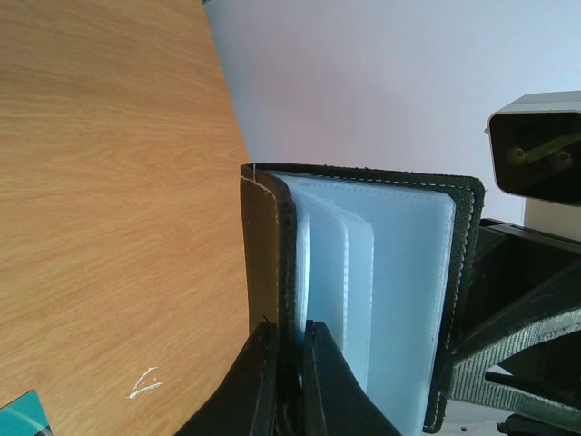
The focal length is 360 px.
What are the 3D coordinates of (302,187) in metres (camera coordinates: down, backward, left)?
(-0.008, -0.102, -0.004)

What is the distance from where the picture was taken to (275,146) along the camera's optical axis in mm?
730

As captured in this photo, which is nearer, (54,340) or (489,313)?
(489,313)

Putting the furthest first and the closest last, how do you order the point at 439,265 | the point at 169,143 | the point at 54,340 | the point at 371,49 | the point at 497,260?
the point at 371,49, the point at 169,143, the point at 54,340, the point at 497,260, the point at 439,265

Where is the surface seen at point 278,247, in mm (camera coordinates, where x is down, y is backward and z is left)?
(8, -85, 2)

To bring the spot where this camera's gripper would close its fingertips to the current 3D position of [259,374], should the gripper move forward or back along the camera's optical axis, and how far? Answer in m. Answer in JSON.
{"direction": "back", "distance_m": 0.030}

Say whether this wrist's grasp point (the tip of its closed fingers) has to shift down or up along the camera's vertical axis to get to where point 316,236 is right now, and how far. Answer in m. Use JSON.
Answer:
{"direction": "up", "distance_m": 0.028}

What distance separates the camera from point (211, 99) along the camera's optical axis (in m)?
0.65

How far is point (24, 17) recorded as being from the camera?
14.93 inches

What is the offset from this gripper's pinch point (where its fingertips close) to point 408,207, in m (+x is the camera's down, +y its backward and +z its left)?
(-0.036, -0.011, -0.036)

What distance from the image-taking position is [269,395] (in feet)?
0.21

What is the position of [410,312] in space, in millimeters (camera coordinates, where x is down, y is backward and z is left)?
(31, -115, -40)

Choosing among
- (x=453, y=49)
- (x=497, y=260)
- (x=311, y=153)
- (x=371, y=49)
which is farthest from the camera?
(x=311, y=153)

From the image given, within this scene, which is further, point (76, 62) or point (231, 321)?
point (231, 321)

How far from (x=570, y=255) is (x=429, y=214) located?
0.09 meters

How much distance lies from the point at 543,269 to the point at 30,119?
0.44m

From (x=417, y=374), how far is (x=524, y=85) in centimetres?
59.3

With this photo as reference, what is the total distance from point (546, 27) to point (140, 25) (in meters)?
0.60

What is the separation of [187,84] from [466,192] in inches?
22.64

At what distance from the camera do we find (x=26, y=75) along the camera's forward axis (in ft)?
1.20

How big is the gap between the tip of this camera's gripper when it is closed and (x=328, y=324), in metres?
0.01

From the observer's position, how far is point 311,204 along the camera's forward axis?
0.10 meters

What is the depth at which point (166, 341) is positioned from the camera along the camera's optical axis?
439 millimetres

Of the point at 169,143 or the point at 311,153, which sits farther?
the point at 311,153

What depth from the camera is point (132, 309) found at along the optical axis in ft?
1.34

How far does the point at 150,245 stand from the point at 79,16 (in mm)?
299

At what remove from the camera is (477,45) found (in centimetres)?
56.1
